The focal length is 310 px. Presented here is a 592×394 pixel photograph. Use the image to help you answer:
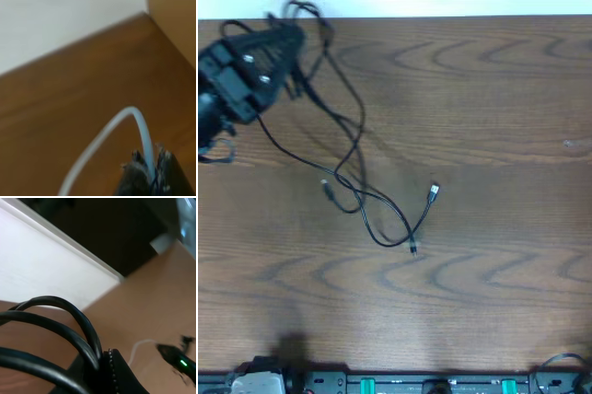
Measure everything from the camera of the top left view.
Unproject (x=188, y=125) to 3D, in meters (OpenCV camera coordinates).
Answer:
(0.155, 0.047, 0.515)

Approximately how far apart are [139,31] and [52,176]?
33.2 cm

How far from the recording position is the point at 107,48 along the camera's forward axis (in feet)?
2.093

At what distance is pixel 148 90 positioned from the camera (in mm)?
567

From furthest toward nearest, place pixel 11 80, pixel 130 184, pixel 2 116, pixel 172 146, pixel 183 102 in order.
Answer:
pixel 11 80 > pixel 2 116 > pixel 183 102 > pixel 172 146 > pixel 130 184

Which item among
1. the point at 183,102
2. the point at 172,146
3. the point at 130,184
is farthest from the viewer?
the point at 183,102

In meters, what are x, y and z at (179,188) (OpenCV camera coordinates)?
(0.019, 0.021, 0.072)

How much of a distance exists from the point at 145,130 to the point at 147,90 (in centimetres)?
8.7

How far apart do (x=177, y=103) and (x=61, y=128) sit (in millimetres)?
206

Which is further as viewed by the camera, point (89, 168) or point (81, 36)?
point (81, 36)

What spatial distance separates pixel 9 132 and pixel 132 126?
213 mm

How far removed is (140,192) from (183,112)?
0.475m

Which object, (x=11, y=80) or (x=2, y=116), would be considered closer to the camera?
(x=2, y=116)

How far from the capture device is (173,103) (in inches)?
21.37

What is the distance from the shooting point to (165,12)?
1.911ft

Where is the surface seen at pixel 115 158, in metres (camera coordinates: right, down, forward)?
(0.030, 0.097, 0.512)

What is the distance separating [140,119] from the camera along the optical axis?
1.749ft

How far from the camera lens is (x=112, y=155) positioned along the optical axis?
515 millimetres

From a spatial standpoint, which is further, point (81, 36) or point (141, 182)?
point (81, 36)

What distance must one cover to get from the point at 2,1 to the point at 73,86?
191 millimetres

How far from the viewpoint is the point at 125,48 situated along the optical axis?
0.630 m

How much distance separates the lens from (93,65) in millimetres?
620

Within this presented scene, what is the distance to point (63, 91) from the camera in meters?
0.600
